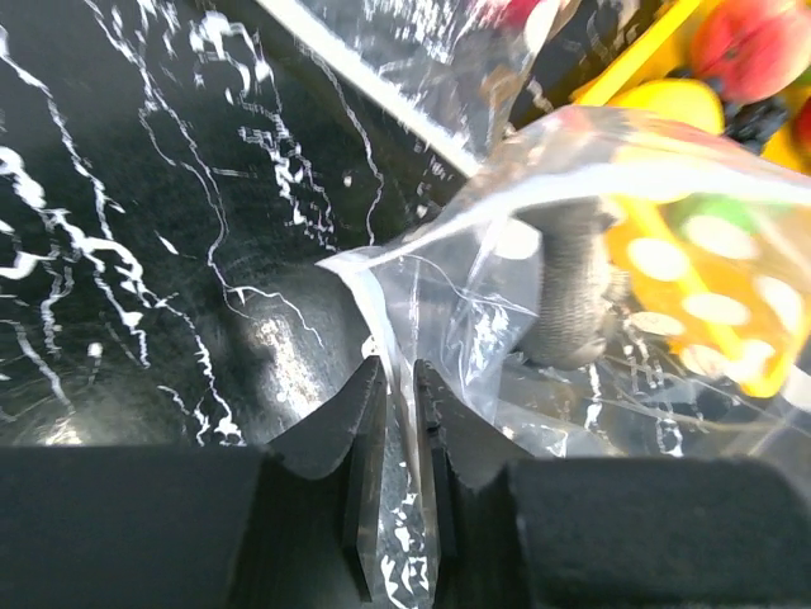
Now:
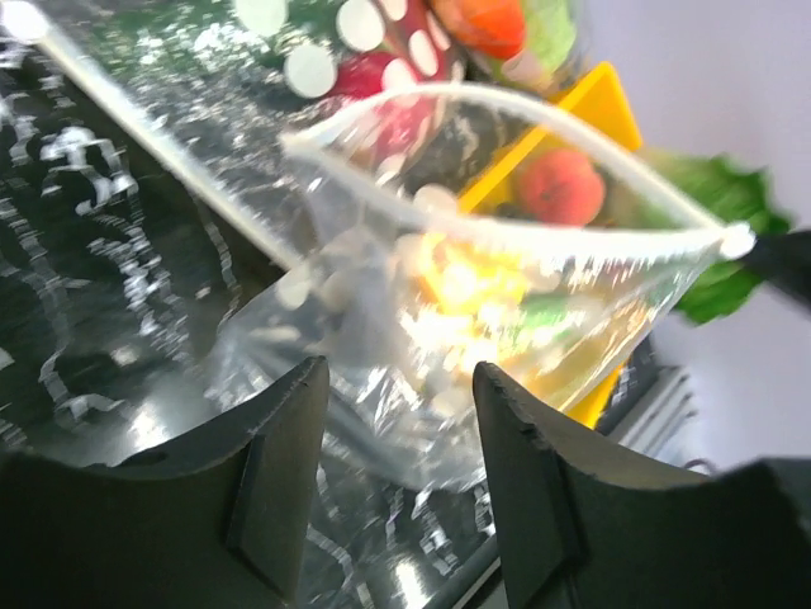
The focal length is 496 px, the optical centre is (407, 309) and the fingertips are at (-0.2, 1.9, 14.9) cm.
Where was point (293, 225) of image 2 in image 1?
[448, 108]
